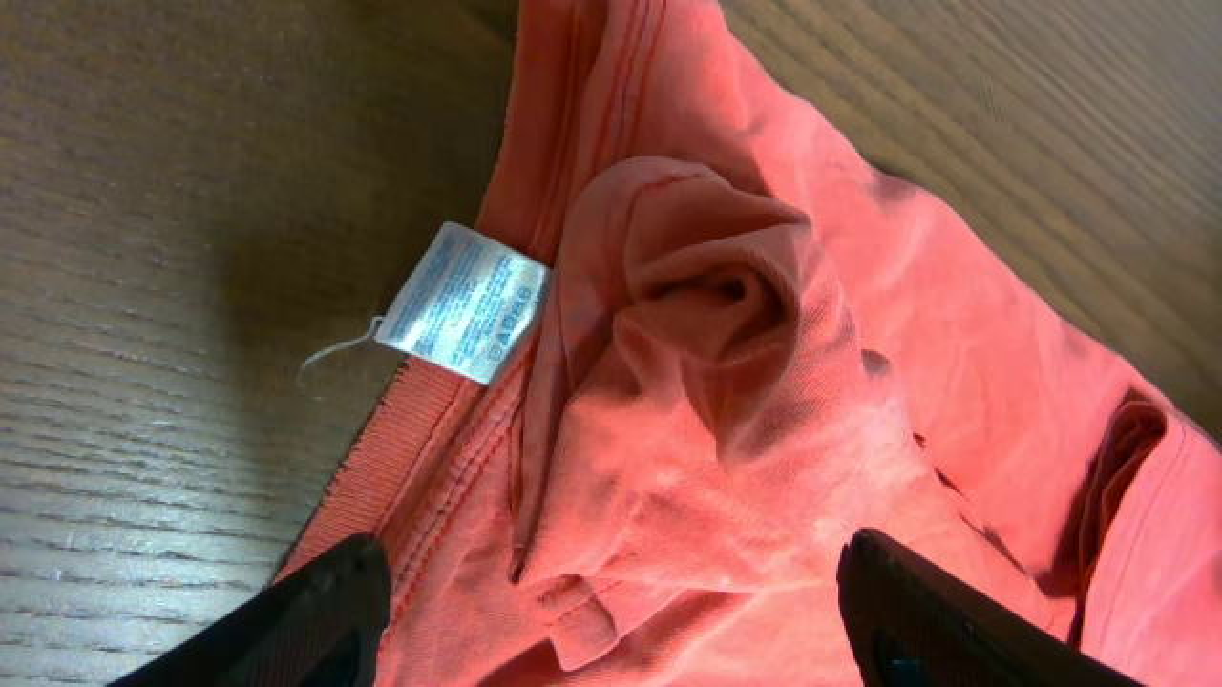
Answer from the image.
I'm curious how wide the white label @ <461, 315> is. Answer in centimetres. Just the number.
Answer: 2.9
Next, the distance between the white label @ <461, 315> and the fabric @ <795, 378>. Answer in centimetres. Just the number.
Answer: 7.7
